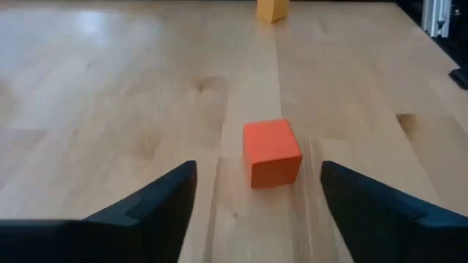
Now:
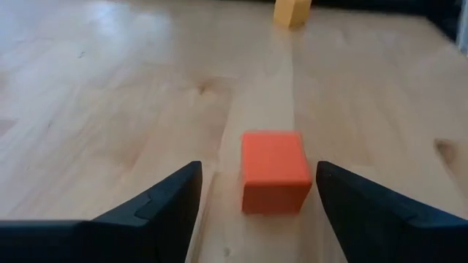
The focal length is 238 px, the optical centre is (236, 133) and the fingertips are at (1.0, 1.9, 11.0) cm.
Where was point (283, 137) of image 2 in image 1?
[275, 124]
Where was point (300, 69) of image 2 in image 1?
[285, 62]
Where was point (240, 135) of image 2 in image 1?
[241, 126]
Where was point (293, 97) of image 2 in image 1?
[279, 87]
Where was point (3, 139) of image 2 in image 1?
[39, 148]
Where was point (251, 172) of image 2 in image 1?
[252, 155]
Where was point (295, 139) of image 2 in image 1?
[285, 124]
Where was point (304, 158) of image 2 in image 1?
[293, 138]
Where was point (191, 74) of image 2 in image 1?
[189, 76]
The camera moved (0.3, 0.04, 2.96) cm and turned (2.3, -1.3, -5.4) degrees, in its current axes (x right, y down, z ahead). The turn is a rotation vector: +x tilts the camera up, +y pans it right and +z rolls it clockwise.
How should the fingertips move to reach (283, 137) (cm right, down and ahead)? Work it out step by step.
Same point in image 1: (275, 124)
Lens distortion: small
Corrected for the turn = (275, 124) rotated by (-2.3, 1.3, 5.4) degrees = (281, 138)
Disparity in x = 281 - 283 = -2 px, too small to triangulate
Estimated depth ≈ 10.7 cm
Right of the camera = (x - centre x) × depth / focal length = (283 - 236) × 10.7 / 238 = 2.1 cm
Down from the camera = (y - centre y) × depth / focal length = (137 - 133) × 10.7 / 238 = 0.2 cm
From the fingertips = (right, down, depth) - fingertips = (2.1, 0.2, 10.7) - (1.0, 1.9, 11.0) = (1.1, -1.7, -0.3) cm
Is that point where the fingertips would close? maybe
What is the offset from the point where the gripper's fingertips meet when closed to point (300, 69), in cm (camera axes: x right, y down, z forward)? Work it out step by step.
Same point in image 1: (285, 62)
Lens distortion: small
Corrected for the turn = (285, 62) rotated by (-2.3, 1.3, 5.4) degrees = (296, 77)
Disparity in y = 77 - 69 = 8 px, too small to triangulate
Estimated depth ≈ 21.7 cm
Right of the camera = (x - centre x) × depth / focal length = (300 - 236) × 21.7 / 238 = 5.8 cm
Down from the camera = (y - centre y) × depth / focal length = (69 - 133) × 21.7 / 238 = -5.8 cm
From the fingertips = (right, down, depth) - fingertips = (5.8, -5.8, 21.7) - (1.0, 1.9, 11.0) = (4.8, -7.7, 10.7) cm
Is that point where the fingertips would close? no
